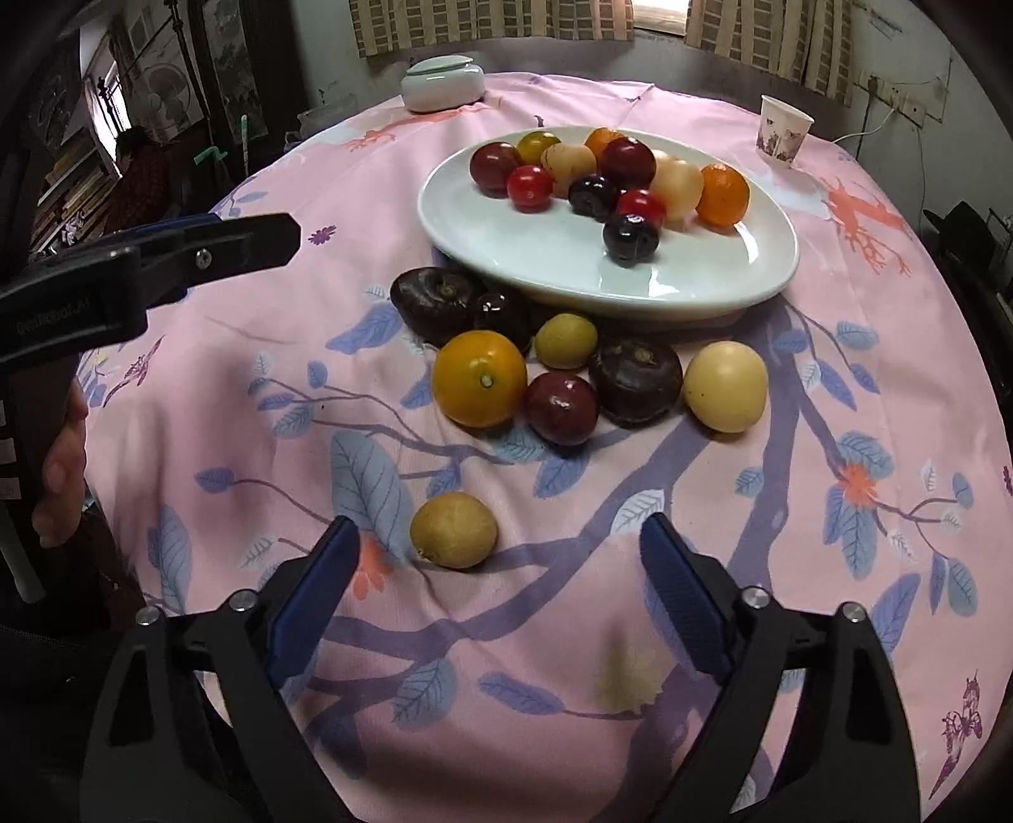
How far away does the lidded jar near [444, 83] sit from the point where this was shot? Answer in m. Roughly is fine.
0.42
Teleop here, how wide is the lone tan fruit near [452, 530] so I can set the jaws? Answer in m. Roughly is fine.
0.03
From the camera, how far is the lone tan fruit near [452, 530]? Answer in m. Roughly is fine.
0.12
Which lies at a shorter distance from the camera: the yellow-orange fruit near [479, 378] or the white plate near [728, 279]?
yellow-orange fruit
